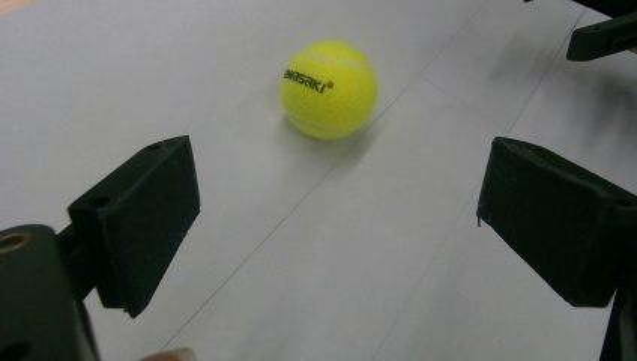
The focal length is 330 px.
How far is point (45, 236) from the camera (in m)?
0.061
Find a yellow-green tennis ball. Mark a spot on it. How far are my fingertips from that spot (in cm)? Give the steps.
Where the fingertips would meet: pixel (332, 166), depth ≈ 10.8 cm
Yellow-green tennis ball: pixel (328, 86), depth ≈ 19.9 cm
Forward = object depth - fingertip depth = 19.9 - 10.8 = 9.1 cm
Right of the fingertips ≈ 0.1 cm
Down from the fingertips ≈ -5.3 cm
Straight-line distance = √(forward² + right² + down²) = √(9.1² + 0.1² + (-5.3)²) = 10.5 cm
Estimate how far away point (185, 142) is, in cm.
9.0
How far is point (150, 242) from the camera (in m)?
0.074
